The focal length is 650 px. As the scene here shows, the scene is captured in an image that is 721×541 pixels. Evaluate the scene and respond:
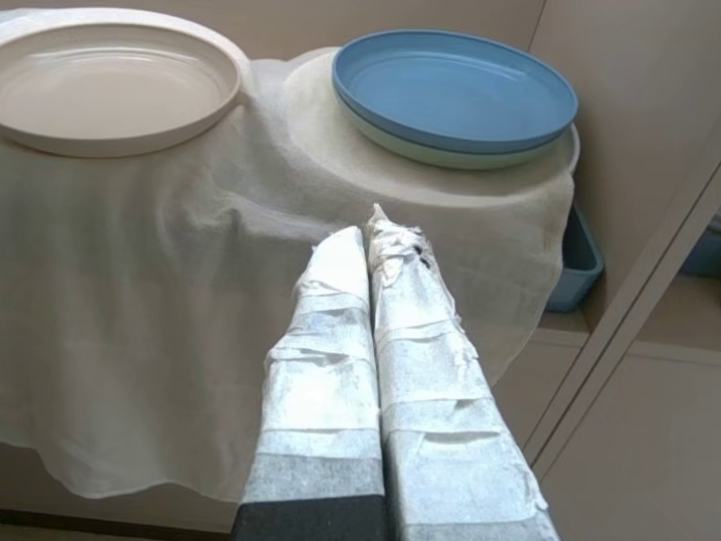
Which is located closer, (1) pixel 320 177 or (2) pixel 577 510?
(1) pixel 320 177

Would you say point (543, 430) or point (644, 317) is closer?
point (644, 317)

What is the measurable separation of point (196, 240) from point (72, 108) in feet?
0.46

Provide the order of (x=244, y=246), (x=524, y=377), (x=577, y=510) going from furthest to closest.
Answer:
1. (x=577, y=510)
2. (x=524, y=377)
3. (x=244, y=246)

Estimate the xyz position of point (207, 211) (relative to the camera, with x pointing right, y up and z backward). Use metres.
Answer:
(-0.106, 0.040, -0.440)

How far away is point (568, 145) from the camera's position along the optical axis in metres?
0.50

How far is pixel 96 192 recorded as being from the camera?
16.62 inches

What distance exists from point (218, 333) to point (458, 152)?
8.37 inches

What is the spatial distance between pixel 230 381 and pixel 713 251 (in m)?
0.38

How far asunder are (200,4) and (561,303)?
450 millimetres

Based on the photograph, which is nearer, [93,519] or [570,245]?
[570,245]

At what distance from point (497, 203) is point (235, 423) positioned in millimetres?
260

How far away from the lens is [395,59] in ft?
1.88

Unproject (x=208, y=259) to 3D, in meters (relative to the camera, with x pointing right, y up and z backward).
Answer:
(-0.105, 0.007, -0.440)

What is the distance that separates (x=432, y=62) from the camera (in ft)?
1.90

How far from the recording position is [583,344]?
0.49 meters

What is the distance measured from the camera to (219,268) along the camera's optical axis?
443 millimetres

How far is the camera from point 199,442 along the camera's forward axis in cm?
51.3

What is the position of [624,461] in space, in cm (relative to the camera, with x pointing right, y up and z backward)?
(22.9, -16.6, -57.7)

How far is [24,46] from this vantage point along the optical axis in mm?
507

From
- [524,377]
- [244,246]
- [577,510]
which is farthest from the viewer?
[577,510]

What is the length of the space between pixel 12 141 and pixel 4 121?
0.02m

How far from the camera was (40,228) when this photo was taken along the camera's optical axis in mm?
423
